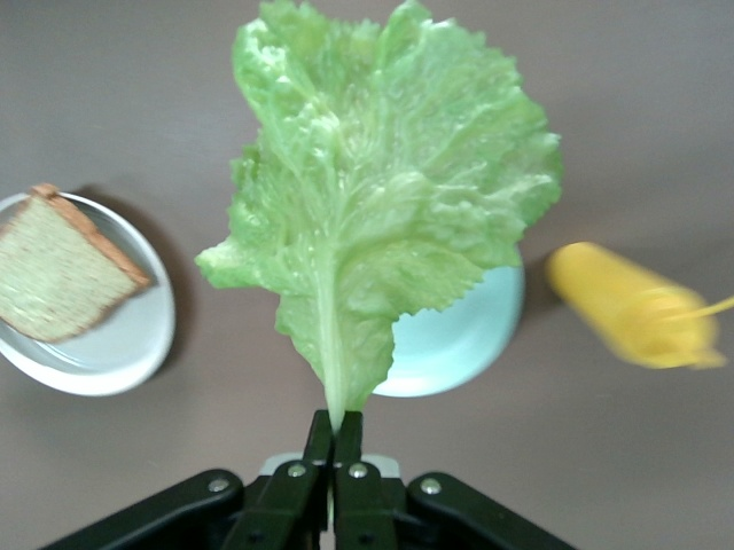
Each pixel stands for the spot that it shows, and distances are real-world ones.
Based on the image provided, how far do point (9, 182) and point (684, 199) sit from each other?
0.596 meters

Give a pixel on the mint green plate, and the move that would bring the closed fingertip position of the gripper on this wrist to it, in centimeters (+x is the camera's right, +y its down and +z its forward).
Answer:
[453, 343], offset (8.7, 0.0, 24.0)

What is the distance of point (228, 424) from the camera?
0.461 metres

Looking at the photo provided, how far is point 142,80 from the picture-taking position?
375mm

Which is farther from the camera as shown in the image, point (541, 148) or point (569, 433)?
point (569, 433)

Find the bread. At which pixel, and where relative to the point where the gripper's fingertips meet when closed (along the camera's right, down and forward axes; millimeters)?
[57, 269], offset (-264, -66, 224)

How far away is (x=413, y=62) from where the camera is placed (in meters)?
0.141

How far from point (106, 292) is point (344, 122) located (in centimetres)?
34.3

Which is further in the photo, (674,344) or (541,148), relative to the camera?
(674,344)

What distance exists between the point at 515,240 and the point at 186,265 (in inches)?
13.55

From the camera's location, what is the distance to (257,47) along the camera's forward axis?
0.135m

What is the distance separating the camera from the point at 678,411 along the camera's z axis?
1.355ft

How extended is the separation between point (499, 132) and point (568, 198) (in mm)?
257

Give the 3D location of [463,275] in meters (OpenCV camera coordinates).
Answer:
(0.033, -0.001, 0.158)

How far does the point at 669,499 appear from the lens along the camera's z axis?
43.9cm

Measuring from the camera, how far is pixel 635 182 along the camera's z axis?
0.362 m

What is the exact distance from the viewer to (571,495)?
44.8 centimetres

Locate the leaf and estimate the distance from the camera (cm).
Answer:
(377,206), 14.7 cm

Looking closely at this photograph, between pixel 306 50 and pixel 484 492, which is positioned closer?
pixel 306 50

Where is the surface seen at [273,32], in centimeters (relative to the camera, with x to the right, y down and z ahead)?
(-3.0, -7.6, 13.6)
